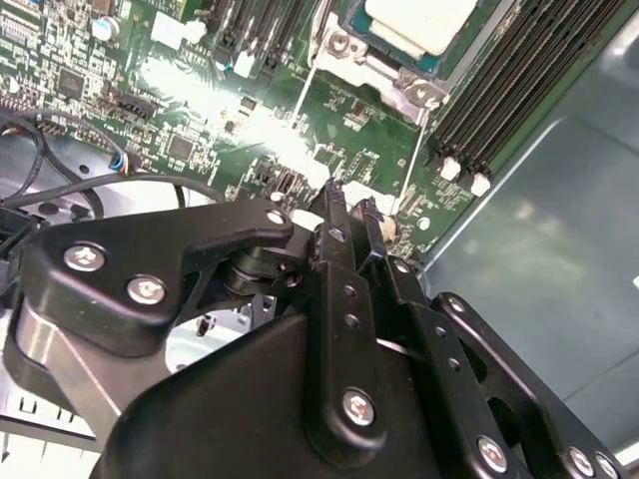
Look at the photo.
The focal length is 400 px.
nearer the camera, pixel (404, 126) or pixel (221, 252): pixel (221, 252)
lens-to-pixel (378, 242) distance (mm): 141
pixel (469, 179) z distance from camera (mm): 208
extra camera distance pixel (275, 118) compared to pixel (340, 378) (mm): 139
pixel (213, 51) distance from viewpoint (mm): 171
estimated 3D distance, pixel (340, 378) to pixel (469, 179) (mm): 170
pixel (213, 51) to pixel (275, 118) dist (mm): 46
